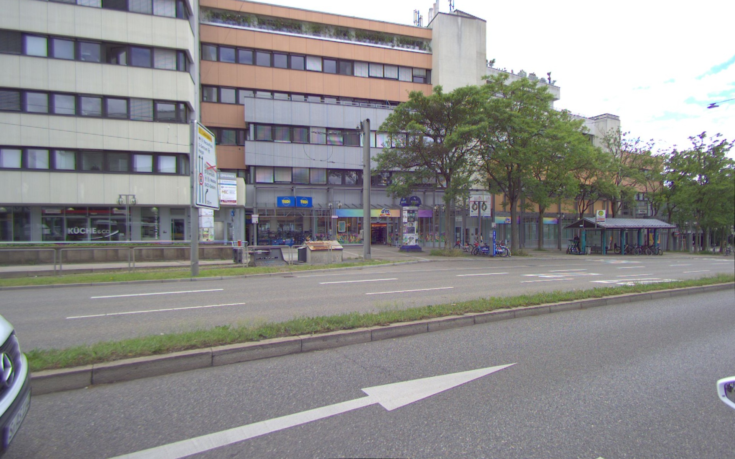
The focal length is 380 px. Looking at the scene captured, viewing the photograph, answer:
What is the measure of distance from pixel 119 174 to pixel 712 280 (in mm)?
33380

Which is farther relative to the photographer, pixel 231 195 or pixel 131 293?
pixel 231 195

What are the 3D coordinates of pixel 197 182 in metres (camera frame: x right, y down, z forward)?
(-6.37, -1.78, 13.89)

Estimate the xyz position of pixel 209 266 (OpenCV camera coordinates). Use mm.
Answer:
(-7404, 1530, 17369)

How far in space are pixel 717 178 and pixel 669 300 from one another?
50518mm

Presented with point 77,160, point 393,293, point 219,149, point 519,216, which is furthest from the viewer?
point 519,216

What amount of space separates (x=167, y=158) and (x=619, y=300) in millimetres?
30363

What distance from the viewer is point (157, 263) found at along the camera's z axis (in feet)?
57.7

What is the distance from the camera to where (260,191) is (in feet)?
114

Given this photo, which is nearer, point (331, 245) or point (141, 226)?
point (331, 245)

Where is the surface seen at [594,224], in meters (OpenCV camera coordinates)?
(23.36, -0.80, 39.29)

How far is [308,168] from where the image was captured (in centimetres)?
3616

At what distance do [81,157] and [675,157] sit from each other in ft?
222

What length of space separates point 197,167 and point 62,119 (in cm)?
2054

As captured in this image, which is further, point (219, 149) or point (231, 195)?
point (219, 149)

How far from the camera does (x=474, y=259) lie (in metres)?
23.1

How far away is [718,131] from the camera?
44.3m

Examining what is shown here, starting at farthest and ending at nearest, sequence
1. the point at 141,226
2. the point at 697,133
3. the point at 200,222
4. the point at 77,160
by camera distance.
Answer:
the point at 697,133 > the point at 141,226 > the point at 77,160 > the point at 200,222

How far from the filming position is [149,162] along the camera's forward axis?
94.1ft

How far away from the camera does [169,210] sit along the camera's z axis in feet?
104

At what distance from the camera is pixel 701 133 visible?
147 feet

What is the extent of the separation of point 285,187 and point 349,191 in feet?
20.3

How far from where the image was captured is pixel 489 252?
2656cm
